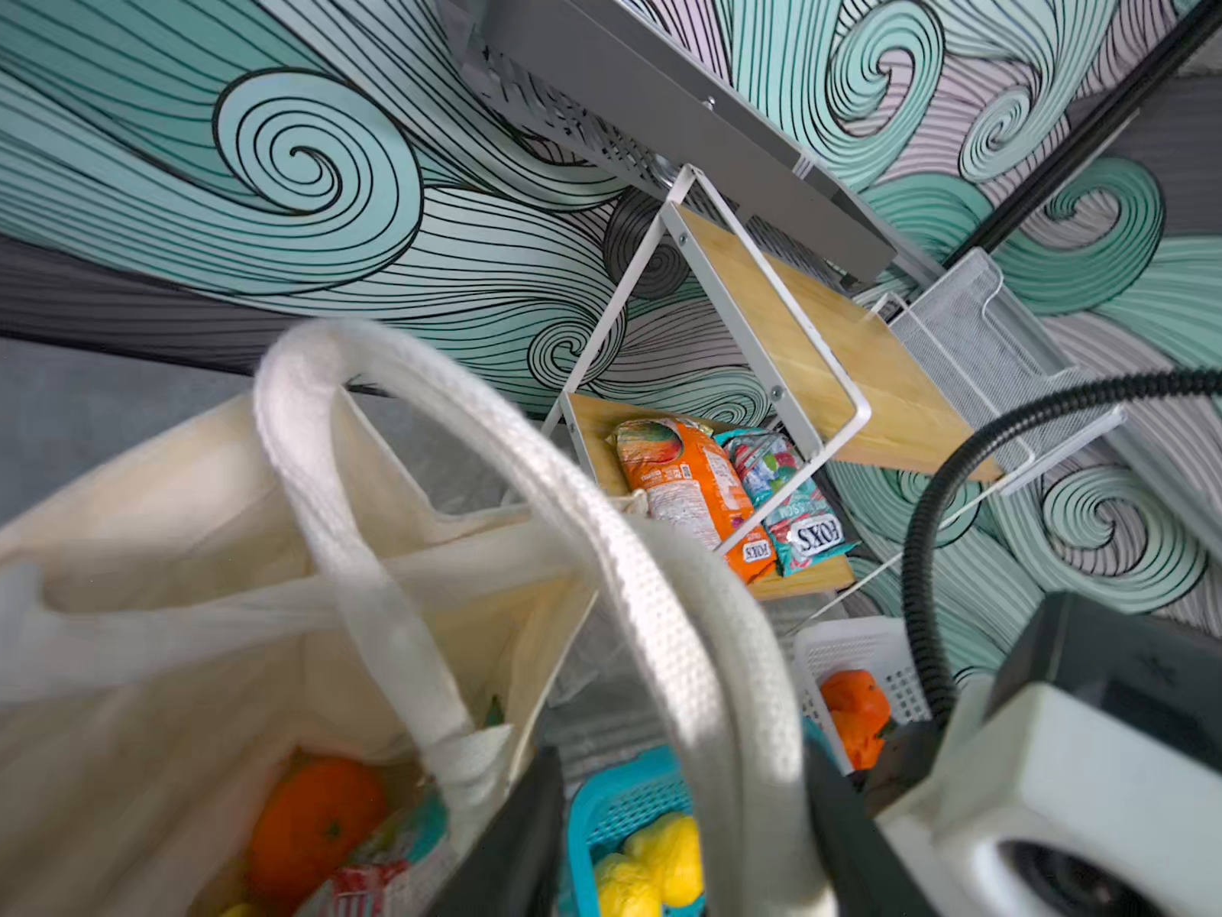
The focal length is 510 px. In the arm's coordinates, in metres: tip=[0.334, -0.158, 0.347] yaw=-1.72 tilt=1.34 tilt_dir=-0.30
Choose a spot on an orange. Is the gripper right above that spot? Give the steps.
Orange: pixel (316, 818)
Spot straight below the gripper: (664, 770)
Gap right in the picture ≈ -0.044 m
Gap up in the picture ≈ 0.057 m (measured in the arm's xy plane; from this camera angle, the point appears below the landing spot)
Picture right, in the arm's axes = (cos(yaw), sin(yaw)) = (cos(-1.72), sin(-1.72)) = (-0.149, -0.989)
Picture up, in the arm's axes = (-sin(yaw), cos(yaw)) = (0.989, -0.149)
Move = gap right · picture right + gap up · picture up = -0.044 · (-0.149, -0.989) + 0.057 · (0.989, -0.149) = (0.063, 0.035) m
Target = tip + move = (0.334, -0.158) + (0.063, 0.035) = (0.397, -0.123) m
Distance to move = √(0.063² + 0.035²) = 0.072 m
Lined up (within 0.02 m)? 0.072 ≥ 0.02, so no
